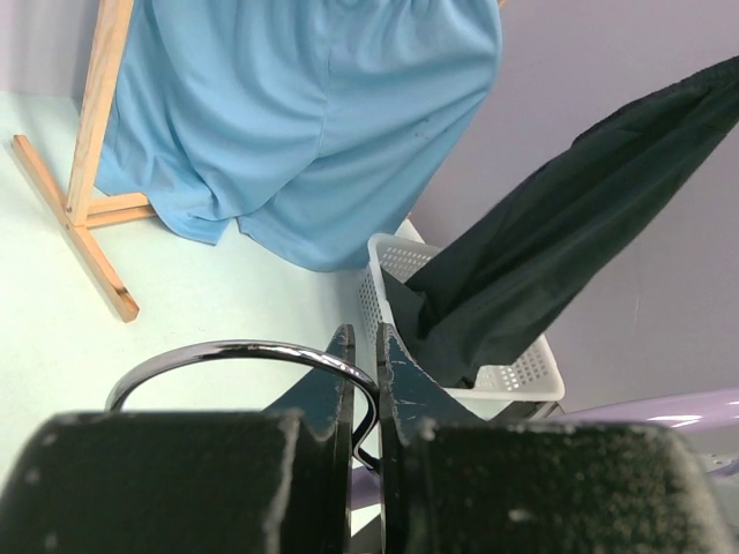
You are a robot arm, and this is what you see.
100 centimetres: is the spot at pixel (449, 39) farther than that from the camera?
No.
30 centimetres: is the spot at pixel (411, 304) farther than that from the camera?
Yes.
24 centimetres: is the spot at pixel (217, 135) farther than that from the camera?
Yes.
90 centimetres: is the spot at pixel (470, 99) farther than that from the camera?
No.
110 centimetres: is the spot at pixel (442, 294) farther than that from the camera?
No.
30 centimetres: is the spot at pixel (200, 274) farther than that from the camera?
Yes.
